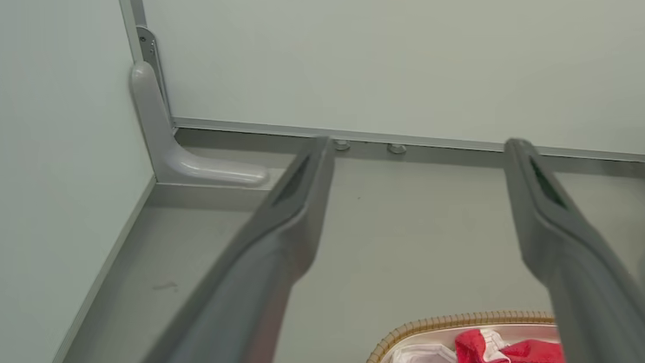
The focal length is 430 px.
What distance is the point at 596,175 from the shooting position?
2.624 feet

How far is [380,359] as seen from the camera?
15.95 inches

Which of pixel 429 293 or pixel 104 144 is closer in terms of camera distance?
pixel 104 144

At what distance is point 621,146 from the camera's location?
2.365 ft

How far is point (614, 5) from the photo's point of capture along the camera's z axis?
0.535 meters

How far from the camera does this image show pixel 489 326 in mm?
428

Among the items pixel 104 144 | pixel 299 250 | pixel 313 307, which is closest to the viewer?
pixel 299 250

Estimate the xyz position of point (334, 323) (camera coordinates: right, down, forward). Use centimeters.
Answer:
(1.9, 18.6, 58.7)

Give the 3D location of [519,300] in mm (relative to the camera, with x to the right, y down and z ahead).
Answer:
(292, 179, 605)

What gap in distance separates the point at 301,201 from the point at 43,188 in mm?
407

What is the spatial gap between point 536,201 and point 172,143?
1.984 feet

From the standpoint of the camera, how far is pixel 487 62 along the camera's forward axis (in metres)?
0.624

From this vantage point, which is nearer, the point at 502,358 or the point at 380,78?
the point at 502,358

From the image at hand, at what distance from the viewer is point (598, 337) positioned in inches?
2.25

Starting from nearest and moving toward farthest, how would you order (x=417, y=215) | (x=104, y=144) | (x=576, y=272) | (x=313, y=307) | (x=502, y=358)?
1. (x=576, y=272)
2. (x=502, y=358)
3. (x=104, y=144)
4. (x=313, y=307)
5. (x=417, y=215)

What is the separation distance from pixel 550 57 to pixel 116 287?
0.715 metres

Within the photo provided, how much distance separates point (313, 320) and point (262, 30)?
41.2cm

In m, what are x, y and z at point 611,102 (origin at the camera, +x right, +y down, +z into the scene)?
(0.512, -0.135, 0.654)

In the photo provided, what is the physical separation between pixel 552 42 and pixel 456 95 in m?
0.175

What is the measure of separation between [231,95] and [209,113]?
0.178 ft

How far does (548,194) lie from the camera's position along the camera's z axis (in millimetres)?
80

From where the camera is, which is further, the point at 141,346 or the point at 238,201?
the point at 238,201

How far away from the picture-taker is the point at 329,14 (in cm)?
59.2
